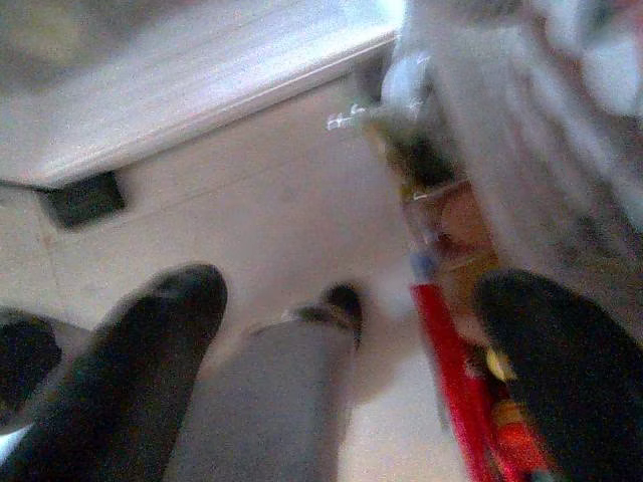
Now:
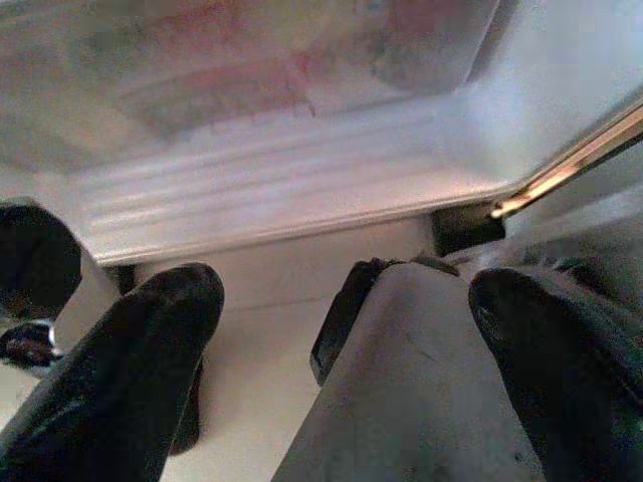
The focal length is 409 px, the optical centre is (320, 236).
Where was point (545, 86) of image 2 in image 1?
out of view
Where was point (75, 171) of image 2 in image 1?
[92, 70]
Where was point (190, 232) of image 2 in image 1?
[196, 99]
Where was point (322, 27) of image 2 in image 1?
out of view
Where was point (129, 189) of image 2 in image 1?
[139, 77]
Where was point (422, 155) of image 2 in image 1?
out of view
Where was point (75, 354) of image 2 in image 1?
on the gripper
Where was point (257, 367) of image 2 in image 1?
[274, 217]
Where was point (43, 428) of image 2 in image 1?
on the gripper
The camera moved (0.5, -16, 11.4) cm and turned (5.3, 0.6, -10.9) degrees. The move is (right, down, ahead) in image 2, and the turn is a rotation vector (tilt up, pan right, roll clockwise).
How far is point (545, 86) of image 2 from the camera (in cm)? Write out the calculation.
Match in image 1: out of view, so can't triangulate
Estimated depth: about 29.5 cm
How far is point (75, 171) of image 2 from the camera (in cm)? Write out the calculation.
Match in image 1: (92, 70)
Lens distortion: small
Without the rotation = (92, 70) rotated by (-5.3, -0.6, 10.9) degrees = (126, 73)
Parallax in y = 73 - 171 = -98 px
Pixels from centre = 73 - 236 = -163 px
Depth = (focal length * move down - pixels from centre * move ahead) / parallax = (409 * (-16) - (-163) * 11.4) / (-98) = (-6544 - (-1858.2)) / (-98) = -4685.8 / (-98) = 47.8 cm
